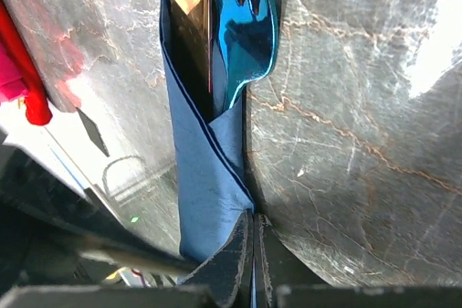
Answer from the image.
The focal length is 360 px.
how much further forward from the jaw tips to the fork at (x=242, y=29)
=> 0.9 centimetres in the pointing direction.
